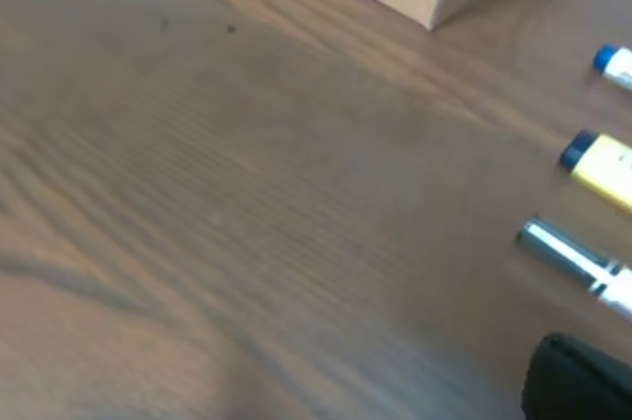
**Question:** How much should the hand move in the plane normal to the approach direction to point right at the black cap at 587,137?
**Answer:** 16.8 centimetres to the right and 4.0 centimetres down.

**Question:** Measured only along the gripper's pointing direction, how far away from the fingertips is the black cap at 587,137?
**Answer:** 19.8 centimetres.

